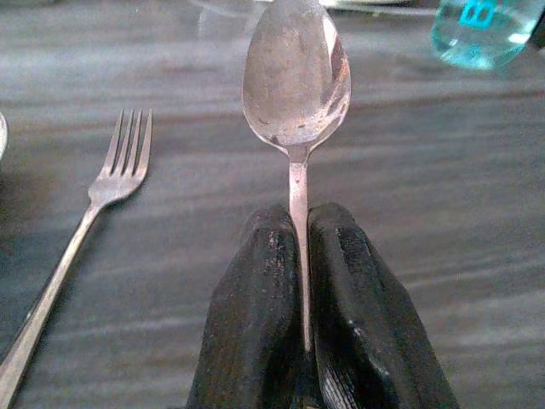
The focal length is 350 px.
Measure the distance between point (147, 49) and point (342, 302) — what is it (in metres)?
0.272

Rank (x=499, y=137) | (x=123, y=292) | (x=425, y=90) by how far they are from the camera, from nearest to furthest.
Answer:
1. (x=123, y=292)
2. (x=499, y=137)
3. (x=425, y=90)

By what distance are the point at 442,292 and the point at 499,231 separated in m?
0.044

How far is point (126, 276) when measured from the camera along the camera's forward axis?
12.5 centimetres

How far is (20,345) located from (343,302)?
10.5 cm

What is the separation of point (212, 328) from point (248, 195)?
97 millimetres

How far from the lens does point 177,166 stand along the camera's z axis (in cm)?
16.8

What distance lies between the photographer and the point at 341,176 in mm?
164

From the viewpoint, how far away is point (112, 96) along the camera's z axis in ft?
0.710

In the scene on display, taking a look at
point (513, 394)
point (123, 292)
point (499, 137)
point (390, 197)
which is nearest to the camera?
point (513, 394)

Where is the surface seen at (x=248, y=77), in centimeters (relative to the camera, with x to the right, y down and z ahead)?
(-0.9, -4.5, 12.6)

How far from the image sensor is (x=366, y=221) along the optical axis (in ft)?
0.475

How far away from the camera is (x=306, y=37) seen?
0.405 feet

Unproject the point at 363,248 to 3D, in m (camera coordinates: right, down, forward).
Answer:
(0.019, 0.010, 0.072)

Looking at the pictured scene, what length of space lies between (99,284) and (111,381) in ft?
0.116

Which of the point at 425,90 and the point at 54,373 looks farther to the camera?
the point at 425,90

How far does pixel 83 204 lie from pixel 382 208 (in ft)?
0.427

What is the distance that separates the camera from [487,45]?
0.242m

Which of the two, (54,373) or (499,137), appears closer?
(54,373)

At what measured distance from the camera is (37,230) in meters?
0.139

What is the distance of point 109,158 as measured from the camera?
0.559 feet

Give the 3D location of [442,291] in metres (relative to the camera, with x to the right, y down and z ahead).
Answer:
(0.060, 0.033, 0.121)

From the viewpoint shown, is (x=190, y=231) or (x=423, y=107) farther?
(x=423, y=107)
